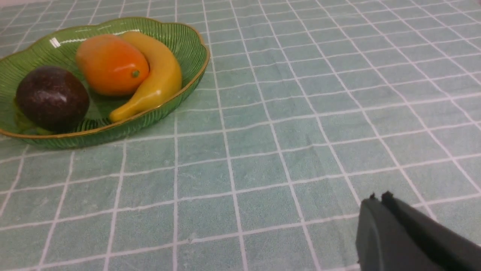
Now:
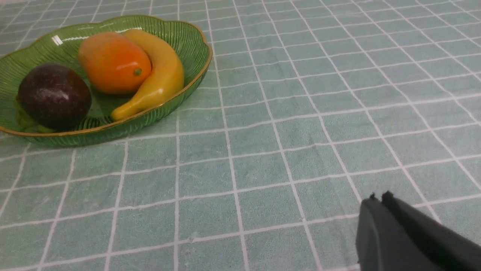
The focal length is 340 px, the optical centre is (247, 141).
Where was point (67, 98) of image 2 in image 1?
[64, 100]
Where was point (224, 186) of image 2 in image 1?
[223, 187]
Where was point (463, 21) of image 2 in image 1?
[459, 21]
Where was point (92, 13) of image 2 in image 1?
[89, 15]
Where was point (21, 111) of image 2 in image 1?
[19, 114]
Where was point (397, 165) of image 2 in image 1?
[394, 165]
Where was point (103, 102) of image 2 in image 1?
[101, 104]
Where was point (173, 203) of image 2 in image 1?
[172, 204]
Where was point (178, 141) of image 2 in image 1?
[176, 142]
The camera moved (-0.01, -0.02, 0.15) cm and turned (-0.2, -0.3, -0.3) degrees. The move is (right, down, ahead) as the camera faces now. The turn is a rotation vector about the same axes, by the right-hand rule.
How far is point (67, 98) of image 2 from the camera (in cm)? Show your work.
In image 1: (64, 100)
Lens distortion: small
Corrected for the turn = (64, 100) rotated by (0.2, 0.3, 0.3) degrees = (66, 98)
Disparity in x = 66 − 67 = -1 px, too small to triangulate
Depth by eye ≈ 31.8 cm
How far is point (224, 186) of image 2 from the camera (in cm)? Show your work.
In image 1: (223, 187)
Lens distortion: small
Corrected for the turn = (223, 187) rotated by (0.2, 0.3, 0.3) degrees = (225, 186)
Disparity in x = 225 − 224 = 1 px, too small to triangulate
Depth by eye ≈ 28.3 cm
